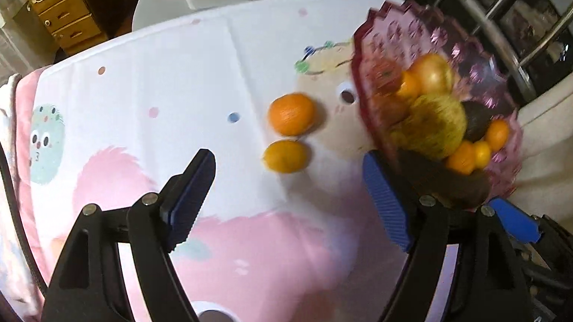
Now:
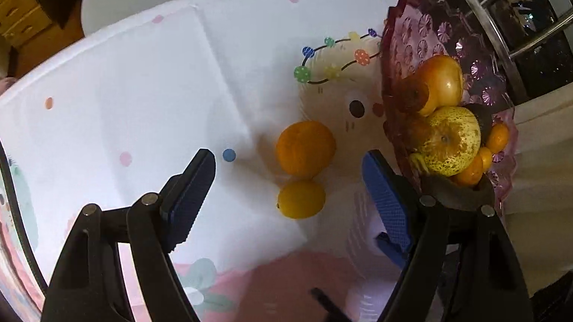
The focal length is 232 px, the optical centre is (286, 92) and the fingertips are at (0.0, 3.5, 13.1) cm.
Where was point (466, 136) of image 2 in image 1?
[442, 112]
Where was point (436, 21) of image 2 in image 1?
[429, 27]
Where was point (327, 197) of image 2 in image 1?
[312, 161]
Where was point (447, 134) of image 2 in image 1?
[427, 114]
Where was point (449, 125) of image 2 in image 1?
[427, 105]
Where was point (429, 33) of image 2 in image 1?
[422, 38]
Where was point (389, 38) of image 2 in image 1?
[365, 33]
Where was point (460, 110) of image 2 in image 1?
[441, 95]
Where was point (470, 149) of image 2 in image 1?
[450, 126]
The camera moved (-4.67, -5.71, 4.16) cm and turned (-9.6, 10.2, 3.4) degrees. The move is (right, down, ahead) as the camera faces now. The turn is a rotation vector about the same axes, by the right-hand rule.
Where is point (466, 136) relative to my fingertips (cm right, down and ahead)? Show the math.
In image 1: (442, 112)
Lens distortion: too large to triangulate
Depth by eye ≈ 15.3 cm
Right of the camera ≈ 15.5 cm
Down from the camera ≈ 3.7 cm
Offset = (right, down, depth) - fingertips = (15.5, 3.7, 15.3) - (0.0, 3.5, 13.1) = (15.5, 0.2, 2.2) cm
Would closing now pinch that exact spot? no
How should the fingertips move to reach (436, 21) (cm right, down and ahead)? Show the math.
In image 1: (429, 27)
Lens distortion: too large to triangulate
Depth by eye ≈ 23.7 cm
Right of the camera ≈ 18.9 cm
Down from the camera ≈ -8.9 cm
Offset = (right, down, depth) - fingertips = (18.9, -8.9, 23.7) - (0.0, 3.5, 13.1) = (18.9, -12.4, 10.6) cm
Would closing now pinch that exact spot? no
